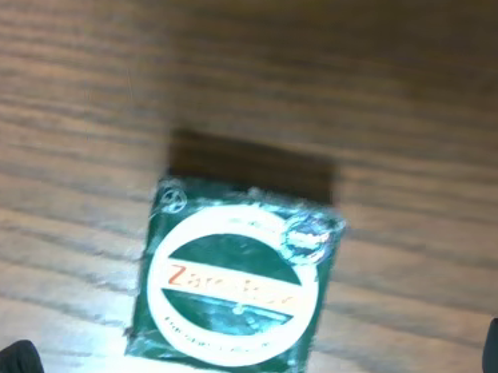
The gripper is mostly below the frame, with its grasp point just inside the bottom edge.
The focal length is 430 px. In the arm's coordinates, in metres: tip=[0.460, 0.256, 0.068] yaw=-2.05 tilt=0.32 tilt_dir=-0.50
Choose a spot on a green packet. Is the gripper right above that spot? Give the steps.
Green packet: pixel (238, 258)
Where the gripper would land: (250, 303)
Gap right in the picture ≈ -0.004 m
Gap up in the picture ≈ 0.015 m
Picture right, in the arm's axes = (cos(yaw), sin(yaw)) = (cos(-2.05), sin(-2.05)) = (-0.461, -0.887)
Picture up, in the arm's axes = (-sin(yaw), cos(yaw)) = (0.887, -0.461)
Move = gap right · picture right + gap up · picture up = -0.004 · (-0.461, -0.887) + 0.015 · (0.887, -0.461) = (0.015, -0.003) m
Target = tip + move = (0.460, 0.256) + (0.015, -0.003) = (0.475, 0.253) m
Length of the move = √(0.015² + (-0.003)²) = 0.015 m
Lined up (within 0.02 m)? 0.015 < 0.02, so yes
